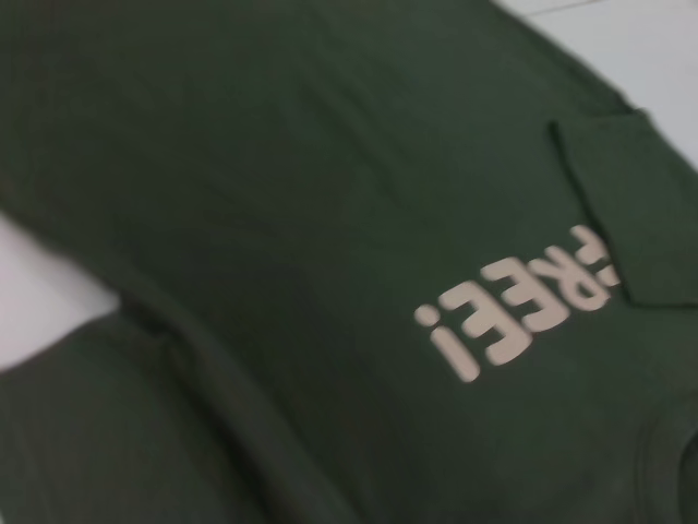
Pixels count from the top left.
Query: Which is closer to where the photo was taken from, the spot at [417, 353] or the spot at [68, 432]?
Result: The nearer one is the spot at [68, 432].
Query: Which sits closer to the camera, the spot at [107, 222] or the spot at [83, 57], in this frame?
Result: Looks like the spot at [107, 222].
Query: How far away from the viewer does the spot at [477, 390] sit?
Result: That's 0.354 meters.
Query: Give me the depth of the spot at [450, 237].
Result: Depth: 0.425 meters.
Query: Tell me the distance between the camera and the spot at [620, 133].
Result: The camera is 0.545 meters from the spot at [620, 133].
